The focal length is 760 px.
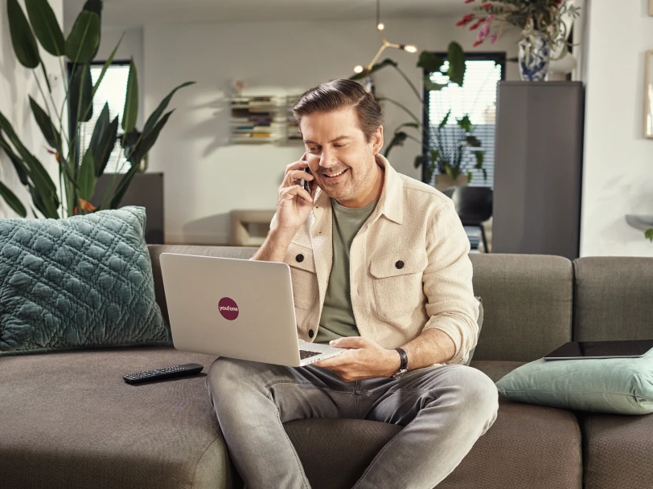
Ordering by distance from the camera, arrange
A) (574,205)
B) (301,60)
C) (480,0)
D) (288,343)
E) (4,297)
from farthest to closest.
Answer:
1. (301,60)
2. (480,0)
3. (574,205)
4. (4,297)
5. (288,343)

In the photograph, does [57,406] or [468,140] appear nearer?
[57,406]

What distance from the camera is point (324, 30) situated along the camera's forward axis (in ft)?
26.5

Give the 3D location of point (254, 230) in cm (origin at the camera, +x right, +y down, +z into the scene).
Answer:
(-78, -16, 830)

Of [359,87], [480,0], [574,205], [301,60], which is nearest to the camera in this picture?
[359,87]

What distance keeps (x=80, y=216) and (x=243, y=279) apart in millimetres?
1028

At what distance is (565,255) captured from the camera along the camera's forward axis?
3902 millimetres

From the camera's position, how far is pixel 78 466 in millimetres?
1507

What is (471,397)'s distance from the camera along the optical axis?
1532mm

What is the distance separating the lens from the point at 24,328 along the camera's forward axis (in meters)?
2.19

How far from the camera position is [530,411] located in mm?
1758

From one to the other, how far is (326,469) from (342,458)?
0.15ft

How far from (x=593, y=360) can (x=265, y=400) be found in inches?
31.1

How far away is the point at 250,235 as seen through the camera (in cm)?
828

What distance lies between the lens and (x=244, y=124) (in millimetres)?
8312

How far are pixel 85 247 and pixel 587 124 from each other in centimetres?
258

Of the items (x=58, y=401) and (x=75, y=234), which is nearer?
(x=58, y=401)

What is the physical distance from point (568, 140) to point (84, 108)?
2.50m

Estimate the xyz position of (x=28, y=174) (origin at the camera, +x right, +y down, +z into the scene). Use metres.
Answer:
(-1.44, -0.34, 3.73)

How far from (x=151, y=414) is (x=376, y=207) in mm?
720

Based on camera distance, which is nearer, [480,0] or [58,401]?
[58,401]

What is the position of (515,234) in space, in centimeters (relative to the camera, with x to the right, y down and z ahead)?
(97, -5, 389)

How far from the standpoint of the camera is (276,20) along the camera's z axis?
8111 millimetres
